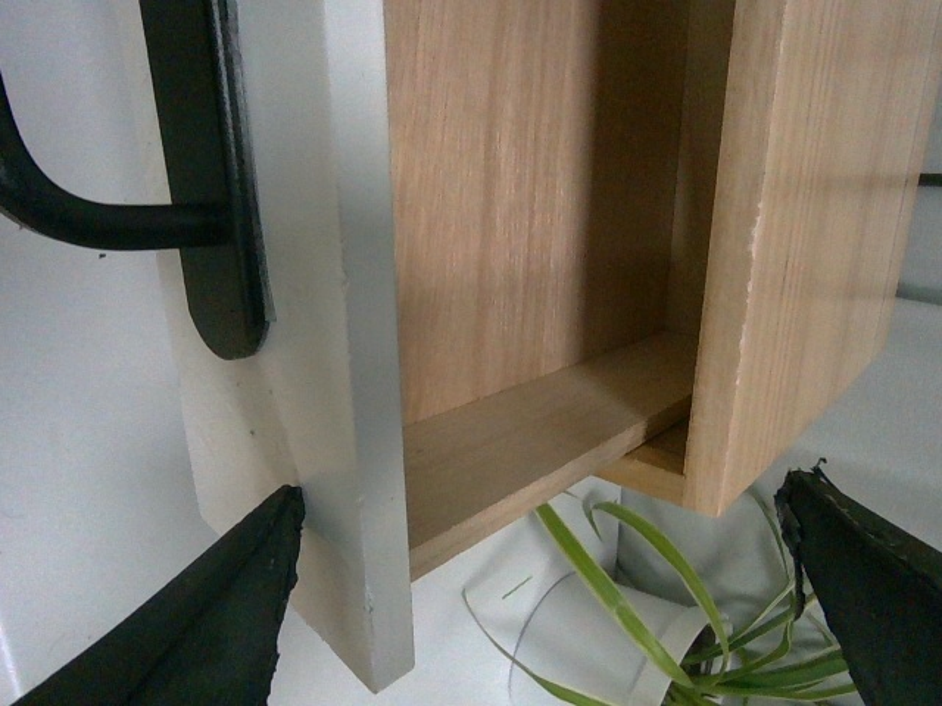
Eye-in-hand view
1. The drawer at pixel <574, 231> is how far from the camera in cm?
Approximately 22.5 cm.
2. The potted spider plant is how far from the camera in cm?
Approximately 45.4 cm.
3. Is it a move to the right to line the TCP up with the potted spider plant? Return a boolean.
True
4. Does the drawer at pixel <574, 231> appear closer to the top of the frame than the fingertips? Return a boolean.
True.
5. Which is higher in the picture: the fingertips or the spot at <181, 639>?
The fingertips.
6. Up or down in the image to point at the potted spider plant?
Down.
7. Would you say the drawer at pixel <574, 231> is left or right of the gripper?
Right.
